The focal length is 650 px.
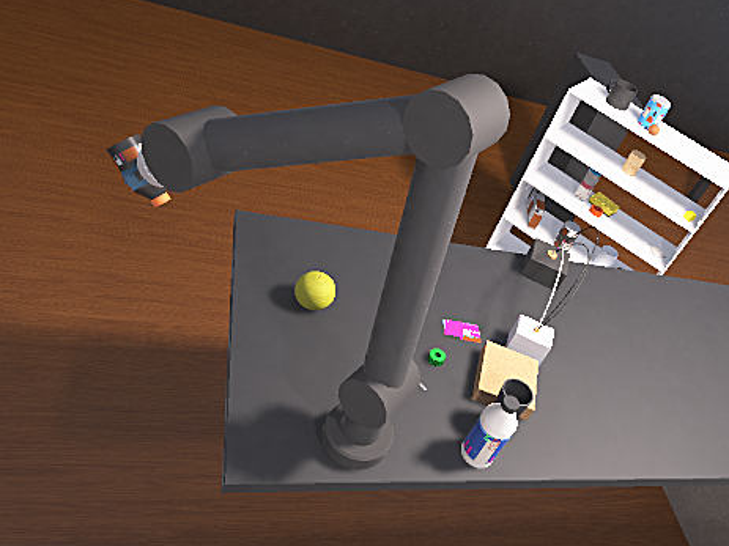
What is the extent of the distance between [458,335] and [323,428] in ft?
1.37

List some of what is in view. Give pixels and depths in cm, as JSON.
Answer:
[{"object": "card", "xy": [462, 331], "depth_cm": 145.0}, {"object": "box", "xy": [499, 368], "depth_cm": 134.3}, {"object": "bottle", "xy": [490, 433], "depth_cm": 113.1}]

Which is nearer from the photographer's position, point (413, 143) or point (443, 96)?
point (443, 96)

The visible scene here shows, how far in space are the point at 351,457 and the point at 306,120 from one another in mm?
575

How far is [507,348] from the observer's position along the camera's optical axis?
1395mm

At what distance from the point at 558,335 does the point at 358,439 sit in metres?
0.64

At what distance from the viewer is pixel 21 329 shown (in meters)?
2.14

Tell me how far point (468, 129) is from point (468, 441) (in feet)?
2.19

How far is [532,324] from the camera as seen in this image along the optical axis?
142.8 cm

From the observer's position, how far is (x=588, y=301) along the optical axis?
166.5 cm

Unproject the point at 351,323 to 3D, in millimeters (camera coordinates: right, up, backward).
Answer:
(-22, -104, -1379)

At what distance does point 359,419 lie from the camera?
1.06 meters

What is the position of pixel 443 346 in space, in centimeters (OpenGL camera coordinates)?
(17.2, -15.9, -139.9)

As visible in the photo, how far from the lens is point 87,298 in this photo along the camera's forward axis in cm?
229.2

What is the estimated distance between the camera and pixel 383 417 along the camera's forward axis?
1.02 metres

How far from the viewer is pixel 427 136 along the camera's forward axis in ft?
2.48
